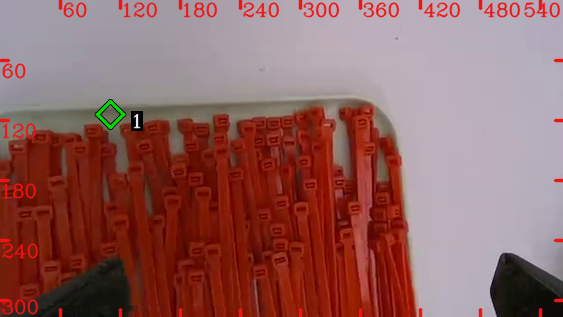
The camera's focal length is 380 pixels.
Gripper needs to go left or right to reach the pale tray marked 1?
left
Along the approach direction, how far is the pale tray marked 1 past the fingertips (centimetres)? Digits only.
14.1
